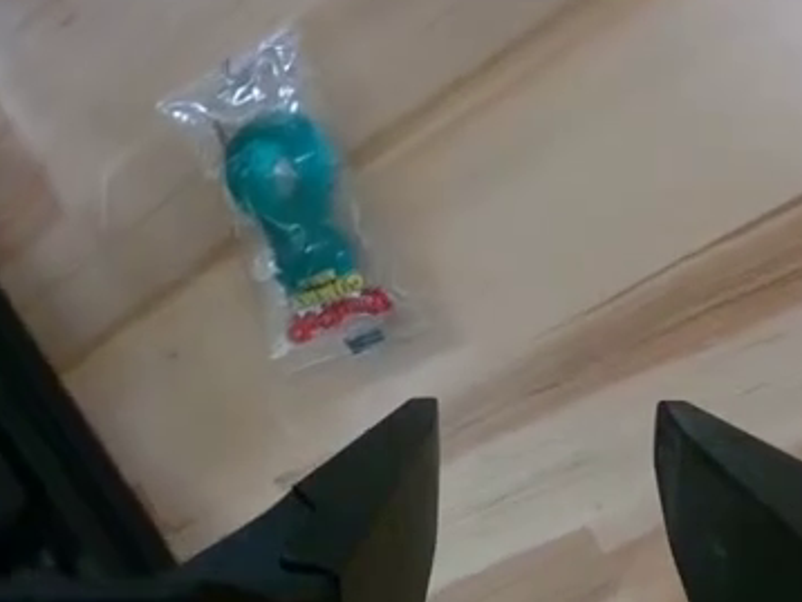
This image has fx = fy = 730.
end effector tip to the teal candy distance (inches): 3.4
